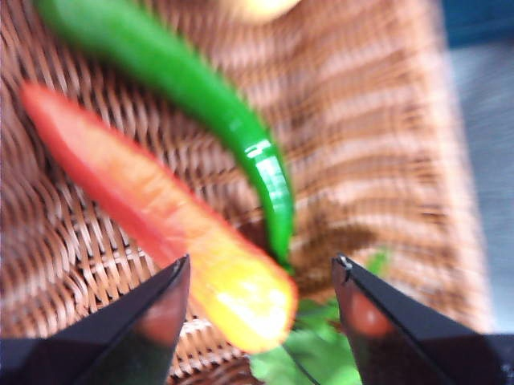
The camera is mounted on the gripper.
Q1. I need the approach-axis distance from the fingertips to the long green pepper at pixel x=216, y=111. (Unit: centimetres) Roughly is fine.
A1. 4 cm forward.

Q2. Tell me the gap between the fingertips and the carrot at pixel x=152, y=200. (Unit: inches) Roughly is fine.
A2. The fingertips are 2 in from the carrot at pixel x=152, y=200.

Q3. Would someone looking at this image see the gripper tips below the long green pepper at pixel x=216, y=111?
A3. Yes.

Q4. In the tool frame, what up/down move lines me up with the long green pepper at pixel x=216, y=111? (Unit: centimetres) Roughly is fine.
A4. In the gripper's frame, the vertical correction needed to align with the long green pepper at pixel x=216, y=111 is 5 cm up.

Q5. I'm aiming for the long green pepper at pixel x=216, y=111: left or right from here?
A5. Easy: left.

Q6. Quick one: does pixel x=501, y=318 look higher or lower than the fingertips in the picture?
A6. In the picture, pixel x=501, y=318 appears lower than the fingertips.

